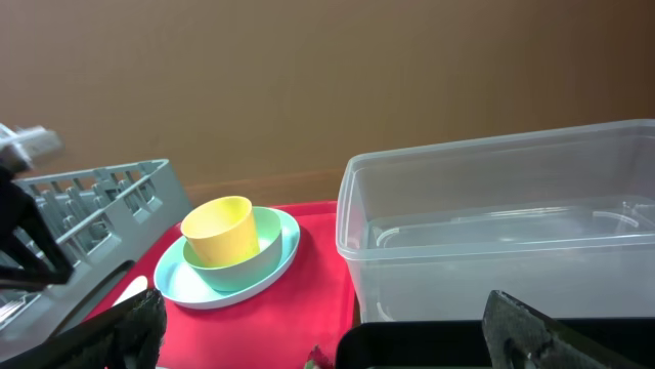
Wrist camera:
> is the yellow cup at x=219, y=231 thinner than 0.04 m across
No
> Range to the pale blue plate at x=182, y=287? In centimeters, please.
Close to 38.9 cm.
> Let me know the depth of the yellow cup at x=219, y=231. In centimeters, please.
About 34.9 cm from the camera.
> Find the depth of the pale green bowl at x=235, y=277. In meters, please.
0.346 m from the camera.
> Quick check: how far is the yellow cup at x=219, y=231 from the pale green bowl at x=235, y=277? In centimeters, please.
5.1 cm or so.
